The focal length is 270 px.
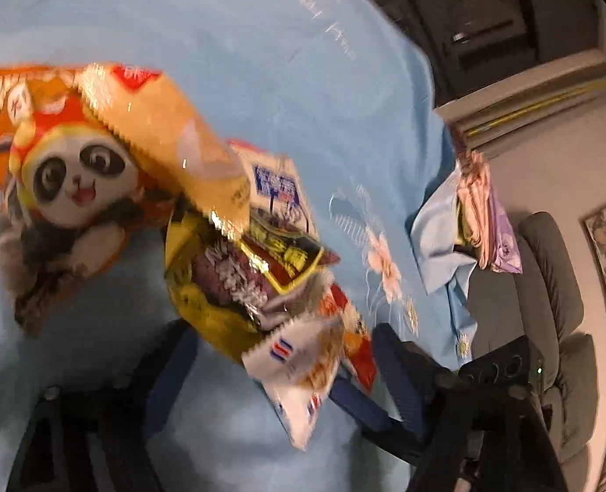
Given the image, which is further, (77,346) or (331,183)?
(331,183)

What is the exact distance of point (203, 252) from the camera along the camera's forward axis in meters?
0.09

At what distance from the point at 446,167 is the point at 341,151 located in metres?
0.30

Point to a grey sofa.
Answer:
(551, 285)

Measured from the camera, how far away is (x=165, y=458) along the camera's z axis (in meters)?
0.07

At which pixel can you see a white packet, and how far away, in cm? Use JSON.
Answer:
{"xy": [301, 364], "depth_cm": 10.9}

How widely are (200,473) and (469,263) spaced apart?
73.1 centimetres

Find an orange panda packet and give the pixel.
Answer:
(60,162)

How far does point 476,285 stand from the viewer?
72.1 centimetres

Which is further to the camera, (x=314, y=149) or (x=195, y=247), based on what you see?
(x=314, y=149)

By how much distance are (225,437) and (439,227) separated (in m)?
0.63

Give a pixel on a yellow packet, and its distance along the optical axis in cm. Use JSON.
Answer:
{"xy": [218, 294], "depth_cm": 9.5}

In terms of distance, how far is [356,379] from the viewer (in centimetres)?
18.0

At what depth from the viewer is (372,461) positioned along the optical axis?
17.0 cm

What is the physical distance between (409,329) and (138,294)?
0.35 meters

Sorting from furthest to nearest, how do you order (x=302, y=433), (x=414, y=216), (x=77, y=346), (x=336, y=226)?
(x=414, y=216)
(x=336, y=226)
(x=302, y=433)
(x=77, y=346)

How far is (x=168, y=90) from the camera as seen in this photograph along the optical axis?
0.08 metres

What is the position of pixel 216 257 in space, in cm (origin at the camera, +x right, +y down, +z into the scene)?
(-3.1, 0.4, 9.2)

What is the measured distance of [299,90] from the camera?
0.30 meters

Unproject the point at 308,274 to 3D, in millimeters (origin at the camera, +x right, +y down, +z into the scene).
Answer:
(2, 11, 105)

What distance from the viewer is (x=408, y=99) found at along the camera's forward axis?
413 mm
